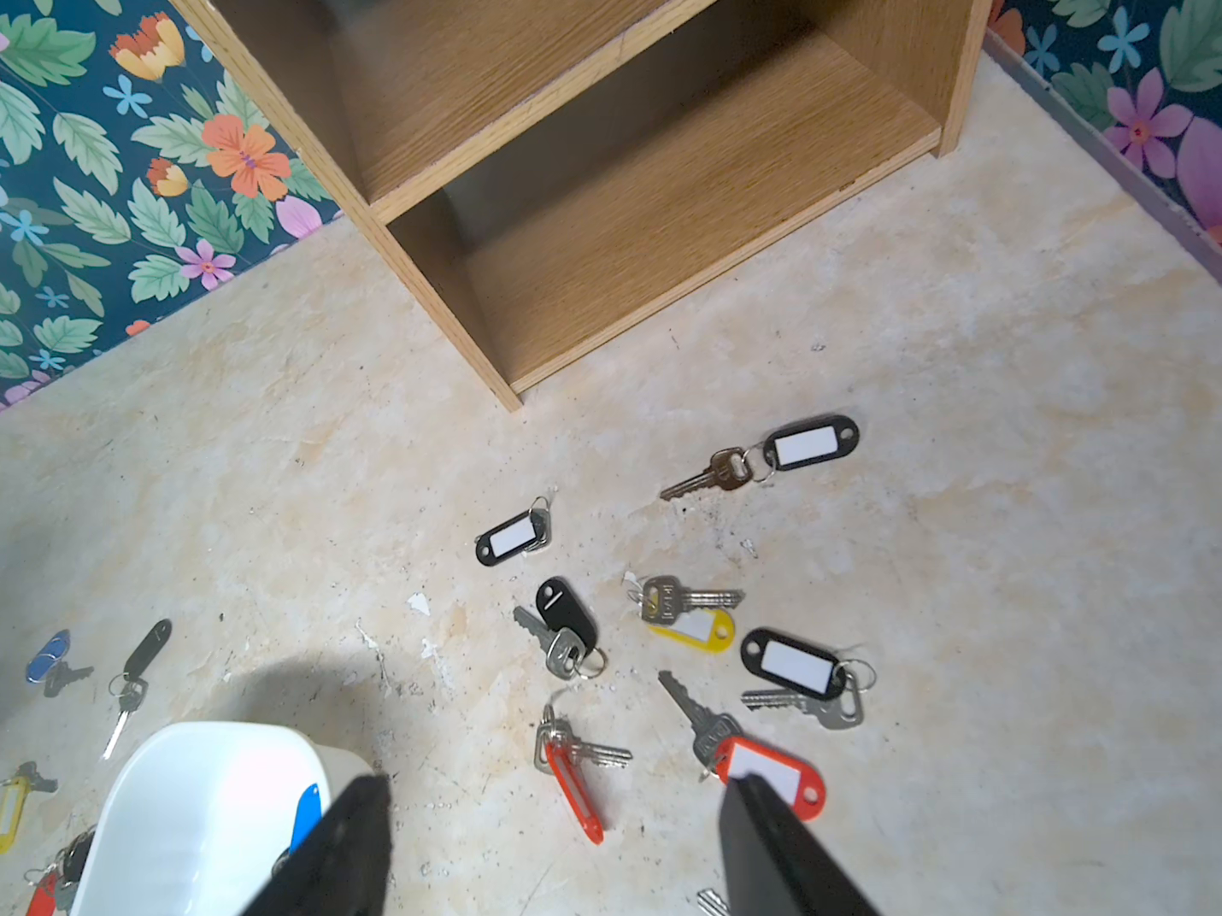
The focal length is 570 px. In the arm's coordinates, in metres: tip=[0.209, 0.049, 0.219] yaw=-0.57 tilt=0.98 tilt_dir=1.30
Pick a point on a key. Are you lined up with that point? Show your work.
Key: at (726, 472)
Where the gripper would land if lowered vertically: (719, 794)
Error right in the image ≈ 0.024 m
Error up in the image ≈ 0.153 m
Image right, in the arm's axes = (cos(yaw), sin(yaw)) = (cos(-0.57), sin(-0.57)) = (0.842, -0.540)
Image up, in the arm's axes = (-sin(yaw), cos(yaw)) = (0.540, 0.842)
Move = error right × image right + error up × image up = 0.024 × (0.842, -0.540) + 0.153 × (0.540, 0.842) = (0.103, 0.116) m
Target = tip + move = (0.209, 0.049) + (0.103, 0.116) = (0.312, 0.165) m
Distance to move = √(0.103² + 0.116²) = 0.155 m
Lined up (within 0.02 m)? 0.155 ≥ 0.02, so no
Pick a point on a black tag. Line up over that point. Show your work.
Black tag: at (795, 665)
Where the gripper would land if lowered vertically: (719, 794)
Error right in the image ≈ 0.043 m
Error up in the image ≈ 0.053 m
Image right, in the arm's axes = (cos(yaw), sin(yaw)) = (cos(-0.57), sin(-0.57)) = (0.842, -0.540)
Image up, in the arm's axes = (-sin(yaw), cos(yaw)) = (0.540, 0.842)
Move = error right × image right + error up × image up = 0.043 × (0.842, -0.540) + 0.053 × (0.540, 0.842) = (0.065, 0.021) m
Target = tip + move = (0.209, 0.049) + (0.065, 0.021) = (0.274, 0.070) m
Distance to move = √(0.065² + 0.021²) = 0.068 m
Lined up before moving (within 0.02 m)? 0.068 ≥ 0.02, so no
